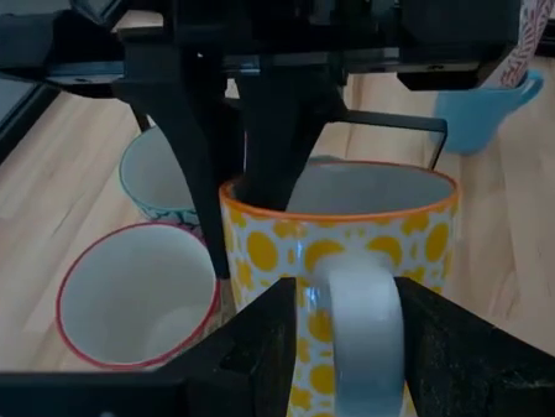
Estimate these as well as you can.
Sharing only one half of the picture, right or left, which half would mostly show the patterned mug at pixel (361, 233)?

right

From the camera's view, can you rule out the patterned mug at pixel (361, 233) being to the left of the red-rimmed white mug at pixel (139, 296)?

yes

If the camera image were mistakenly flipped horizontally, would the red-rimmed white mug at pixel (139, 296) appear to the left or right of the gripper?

right

